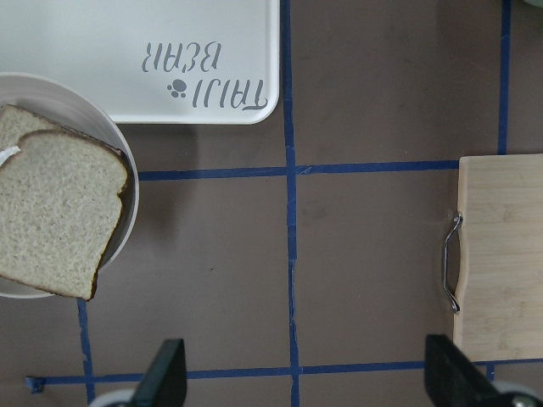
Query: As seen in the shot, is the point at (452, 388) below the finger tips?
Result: Yes.
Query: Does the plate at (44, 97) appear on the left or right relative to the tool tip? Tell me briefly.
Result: Left.
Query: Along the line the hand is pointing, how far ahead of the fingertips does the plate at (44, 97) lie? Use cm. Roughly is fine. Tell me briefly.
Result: Looks like 19cm.
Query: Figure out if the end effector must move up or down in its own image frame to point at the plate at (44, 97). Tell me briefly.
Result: Up from the camera's view.
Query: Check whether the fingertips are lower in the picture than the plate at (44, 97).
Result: Yes.
